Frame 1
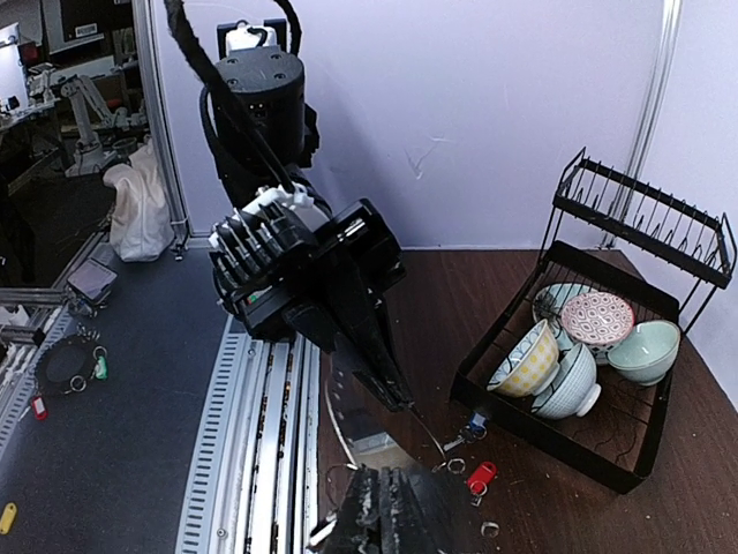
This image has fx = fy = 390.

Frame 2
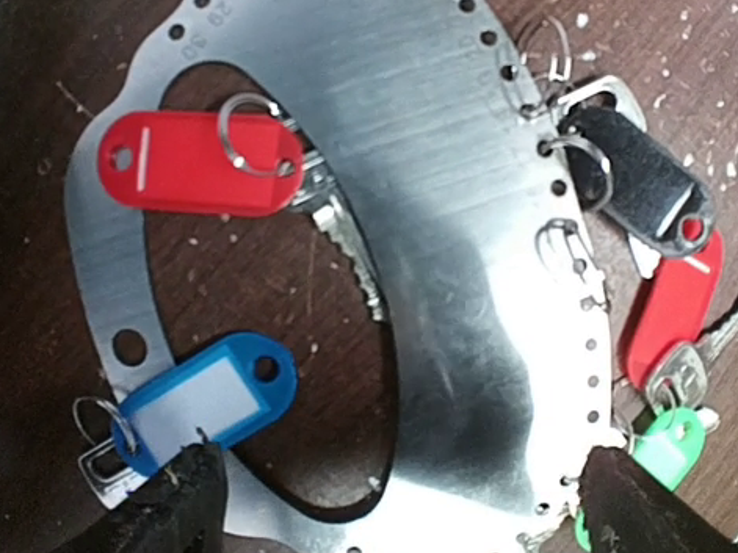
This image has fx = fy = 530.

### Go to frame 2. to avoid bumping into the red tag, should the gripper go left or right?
right

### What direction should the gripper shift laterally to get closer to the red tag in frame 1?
right

